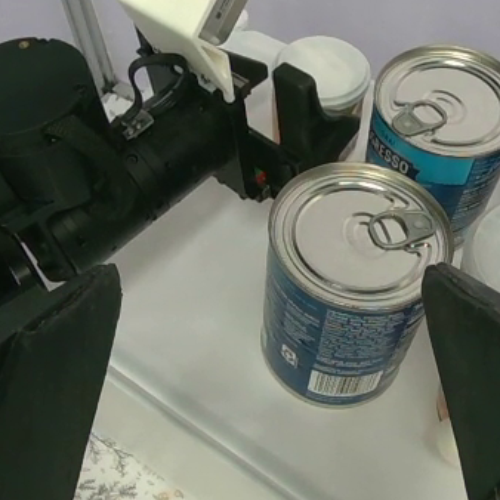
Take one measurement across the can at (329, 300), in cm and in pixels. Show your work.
Actual span ~ 13.0 cm
Edge pixels: (288, 388), (391, 172)
Span in pixels = sqrt((391 - 288)**2 + (388 - 172)**2) = 239 px
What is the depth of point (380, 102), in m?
0.324
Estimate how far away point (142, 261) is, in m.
0.377
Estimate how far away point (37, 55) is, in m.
0.241
